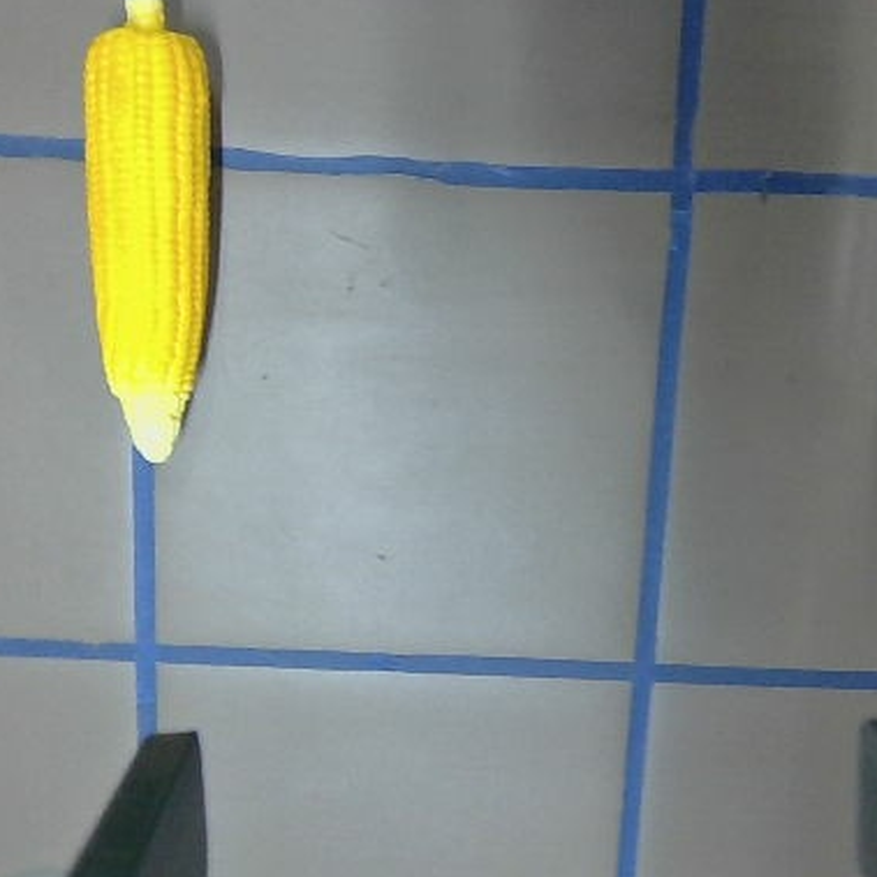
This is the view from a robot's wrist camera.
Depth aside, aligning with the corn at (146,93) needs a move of thirteen centimetres to the left and thirteen centimetres up.
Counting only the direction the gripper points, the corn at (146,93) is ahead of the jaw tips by twenty-eight centimetres.
